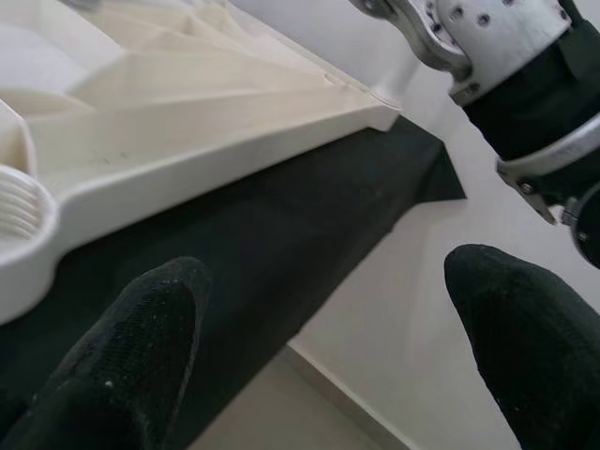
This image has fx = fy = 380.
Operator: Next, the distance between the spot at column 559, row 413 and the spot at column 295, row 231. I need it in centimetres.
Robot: 23.2 centimetres
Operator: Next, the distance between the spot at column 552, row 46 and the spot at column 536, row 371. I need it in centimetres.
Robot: 15.9 centimetres
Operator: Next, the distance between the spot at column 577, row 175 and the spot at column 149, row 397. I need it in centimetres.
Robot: 20.4 centimetres
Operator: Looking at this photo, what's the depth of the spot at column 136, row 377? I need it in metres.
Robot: 0.061 metres
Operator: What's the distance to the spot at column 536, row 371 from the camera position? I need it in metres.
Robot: 0.067 metres
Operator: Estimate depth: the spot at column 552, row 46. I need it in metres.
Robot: 0.167 metres
